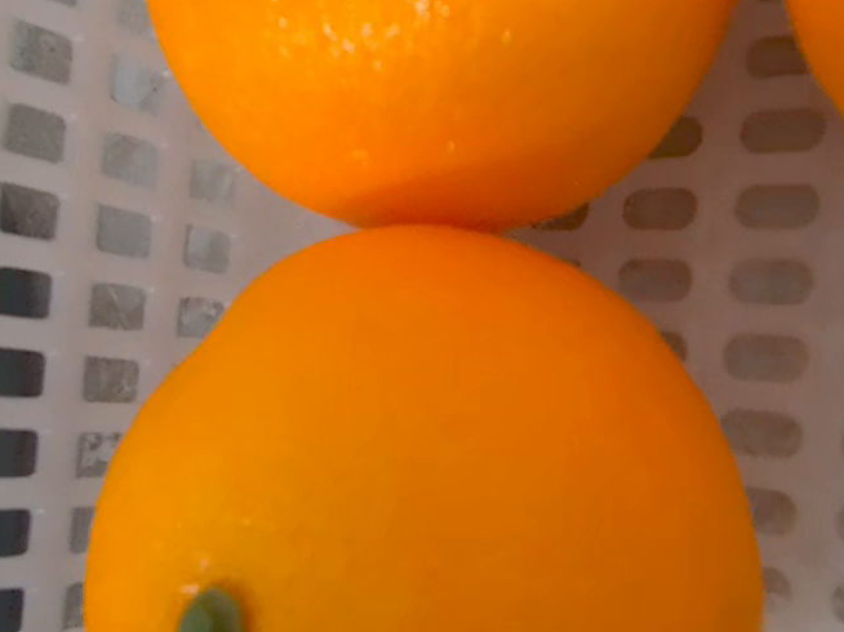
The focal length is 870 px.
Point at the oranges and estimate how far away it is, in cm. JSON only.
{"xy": [422, 593], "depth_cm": 7.3}
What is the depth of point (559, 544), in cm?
7.4
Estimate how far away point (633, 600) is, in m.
0.076
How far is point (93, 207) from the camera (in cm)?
12.9
